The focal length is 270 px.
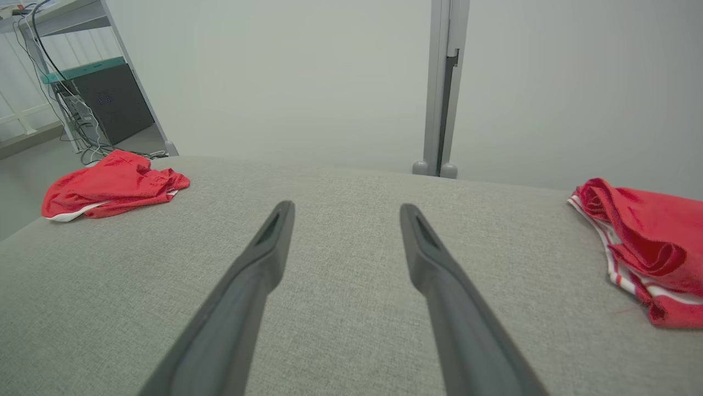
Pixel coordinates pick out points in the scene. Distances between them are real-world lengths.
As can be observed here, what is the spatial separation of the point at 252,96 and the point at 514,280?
778 millimetres

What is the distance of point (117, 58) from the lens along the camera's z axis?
1830 millimetres

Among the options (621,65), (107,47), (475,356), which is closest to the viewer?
(475,356)

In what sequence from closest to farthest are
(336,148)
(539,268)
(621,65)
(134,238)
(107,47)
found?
(539,268) → (134,238) → (621,65) → (336,148) → (107,47)

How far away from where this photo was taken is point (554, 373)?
6.75 inches

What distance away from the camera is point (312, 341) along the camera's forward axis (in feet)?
0.676

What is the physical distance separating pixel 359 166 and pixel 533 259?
556 millimetres

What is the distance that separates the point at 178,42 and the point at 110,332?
834mm

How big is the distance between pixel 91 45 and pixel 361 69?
3333 mm

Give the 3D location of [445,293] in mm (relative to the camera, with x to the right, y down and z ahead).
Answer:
(25, 26, 69)

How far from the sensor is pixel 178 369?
0.166 ft

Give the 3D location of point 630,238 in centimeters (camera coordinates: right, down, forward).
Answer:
(25.2, 3.9, 22.7)

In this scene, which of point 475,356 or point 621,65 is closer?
point 475,356

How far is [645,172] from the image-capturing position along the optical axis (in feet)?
1.666

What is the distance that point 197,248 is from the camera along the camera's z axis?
305mm

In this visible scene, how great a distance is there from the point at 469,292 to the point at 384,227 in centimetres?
23.7

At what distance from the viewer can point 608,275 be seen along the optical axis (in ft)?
0.749

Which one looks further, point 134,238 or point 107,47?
point 107,47

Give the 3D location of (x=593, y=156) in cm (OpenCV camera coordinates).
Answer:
(50.5, -8.0, 53.2)

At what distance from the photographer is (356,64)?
616 mm

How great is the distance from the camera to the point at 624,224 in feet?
0.770

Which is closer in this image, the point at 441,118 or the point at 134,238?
the point at 134,238

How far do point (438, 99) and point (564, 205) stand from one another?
362 millimetres
